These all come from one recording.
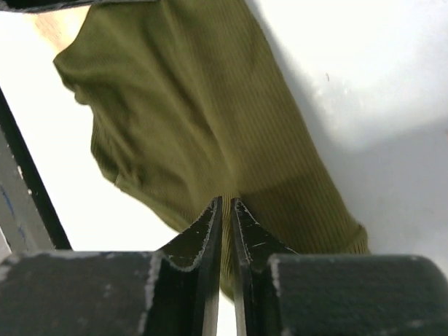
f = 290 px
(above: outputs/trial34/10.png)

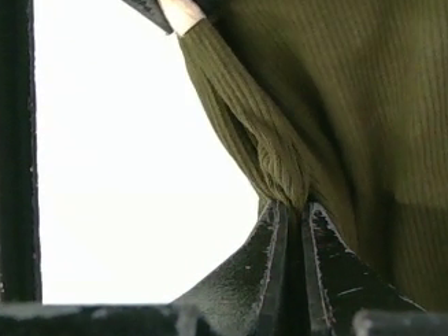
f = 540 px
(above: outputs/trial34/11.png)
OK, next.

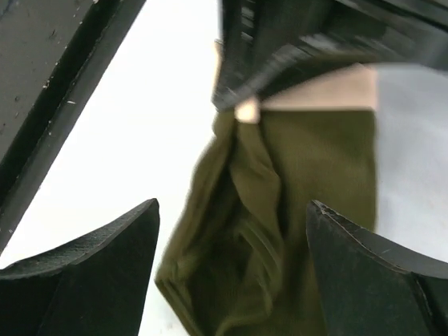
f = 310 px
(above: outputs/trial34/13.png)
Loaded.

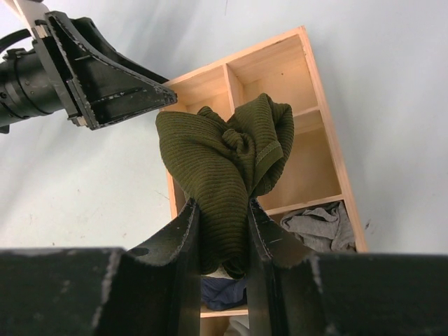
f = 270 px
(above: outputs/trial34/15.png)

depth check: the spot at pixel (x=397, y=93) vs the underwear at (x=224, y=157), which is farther the spot at pixel (x=397, y=93)
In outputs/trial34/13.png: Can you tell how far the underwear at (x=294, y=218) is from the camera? 17.5 centimeters
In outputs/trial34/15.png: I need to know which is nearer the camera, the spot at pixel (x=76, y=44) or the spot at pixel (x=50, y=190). the spot at pixel (x=76, y=44)
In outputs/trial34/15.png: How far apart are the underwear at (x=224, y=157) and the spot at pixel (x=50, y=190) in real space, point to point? 40.0 centimeters
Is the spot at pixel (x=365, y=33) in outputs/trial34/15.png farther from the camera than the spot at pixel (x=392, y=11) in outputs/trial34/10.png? yep
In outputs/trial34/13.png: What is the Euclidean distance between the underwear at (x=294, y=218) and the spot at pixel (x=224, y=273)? 6.0 centimeters
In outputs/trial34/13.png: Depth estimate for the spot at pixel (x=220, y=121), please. 17.7 centimeters
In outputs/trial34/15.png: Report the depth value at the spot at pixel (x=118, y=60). 29.0 centimeters
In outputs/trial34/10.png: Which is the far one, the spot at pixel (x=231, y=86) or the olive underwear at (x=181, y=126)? the olive underwear at (x=181, y=126)
